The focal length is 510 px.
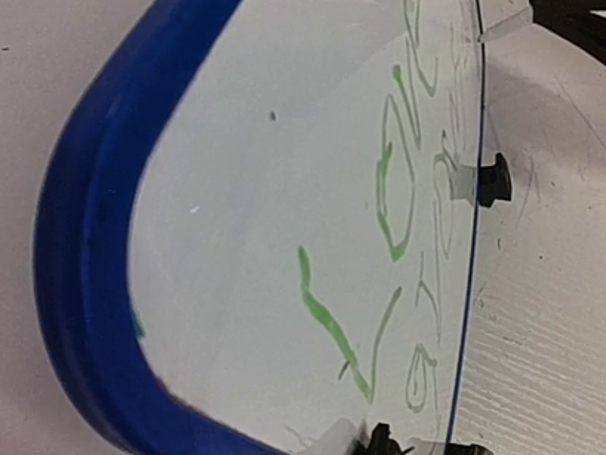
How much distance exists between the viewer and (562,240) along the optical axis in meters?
0.29

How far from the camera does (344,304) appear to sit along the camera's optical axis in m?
0.08

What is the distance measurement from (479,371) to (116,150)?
24.5cm

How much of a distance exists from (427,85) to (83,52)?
10.13 inches

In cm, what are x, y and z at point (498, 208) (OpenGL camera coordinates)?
(12.0, 1.1, -29.4)

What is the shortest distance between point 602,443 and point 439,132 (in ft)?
0.69

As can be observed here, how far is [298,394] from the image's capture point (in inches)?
2.45

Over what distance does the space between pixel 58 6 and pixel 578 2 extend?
0.34 m

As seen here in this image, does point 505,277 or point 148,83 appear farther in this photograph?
point 505,277

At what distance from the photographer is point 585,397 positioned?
0.791 feet

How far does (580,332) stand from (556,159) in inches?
5.11

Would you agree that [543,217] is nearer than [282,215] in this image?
No

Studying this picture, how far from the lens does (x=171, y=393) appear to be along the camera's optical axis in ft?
0.13

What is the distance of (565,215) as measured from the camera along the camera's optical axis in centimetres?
30.1

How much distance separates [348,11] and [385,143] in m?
0.03

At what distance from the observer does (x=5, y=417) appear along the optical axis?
19.3 cm

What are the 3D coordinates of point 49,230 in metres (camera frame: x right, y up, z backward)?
(-0.018, 0.000, -0.033)

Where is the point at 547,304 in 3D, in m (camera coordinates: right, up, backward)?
(0.141, -0.046, -0.266)

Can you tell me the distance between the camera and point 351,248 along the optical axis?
7.8 cm

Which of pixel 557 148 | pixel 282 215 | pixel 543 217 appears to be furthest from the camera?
pixel 557 148

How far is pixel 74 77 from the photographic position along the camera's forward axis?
0.943 feet

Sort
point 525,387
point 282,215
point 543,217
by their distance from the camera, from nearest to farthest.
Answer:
point 282,215, point 525,387, point 543,217

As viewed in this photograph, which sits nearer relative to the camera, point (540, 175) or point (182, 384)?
point (182, 384)
